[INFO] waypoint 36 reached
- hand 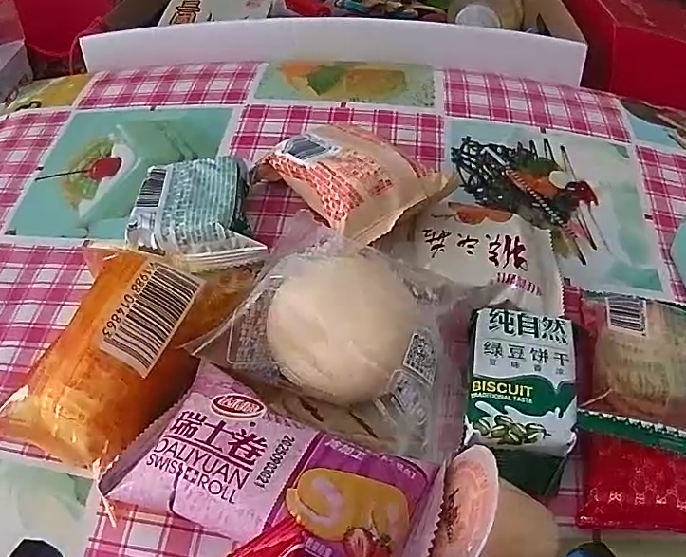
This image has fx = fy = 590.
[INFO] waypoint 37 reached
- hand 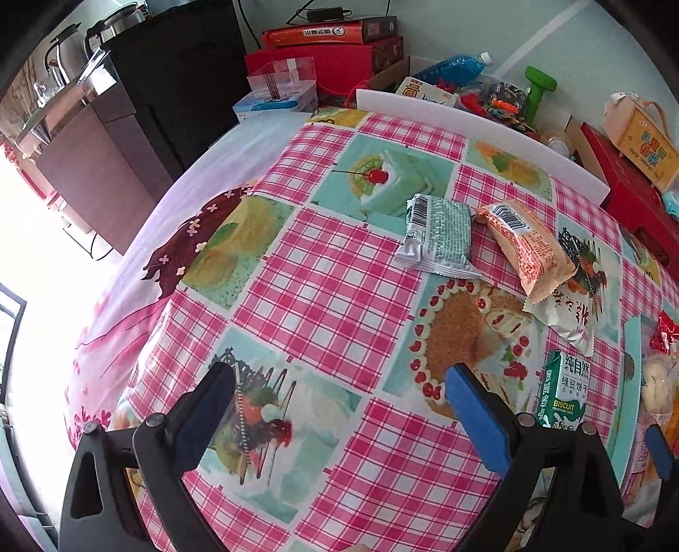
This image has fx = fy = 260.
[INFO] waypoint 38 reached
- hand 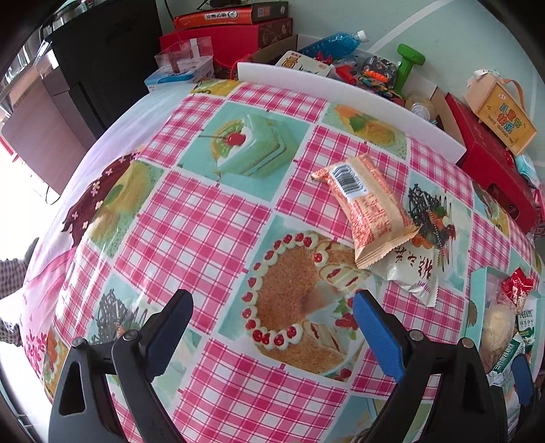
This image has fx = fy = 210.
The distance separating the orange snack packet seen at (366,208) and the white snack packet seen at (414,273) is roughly 0.076 metres.
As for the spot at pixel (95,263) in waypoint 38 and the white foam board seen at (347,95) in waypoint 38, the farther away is the white foam board seen at (347,95) in waypoint 38.
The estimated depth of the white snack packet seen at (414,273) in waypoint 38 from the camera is 0.152 metres.
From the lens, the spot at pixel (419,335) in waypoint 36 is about 0.199 metres away.
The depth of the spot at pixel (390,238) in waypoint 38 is 0.143 metres.
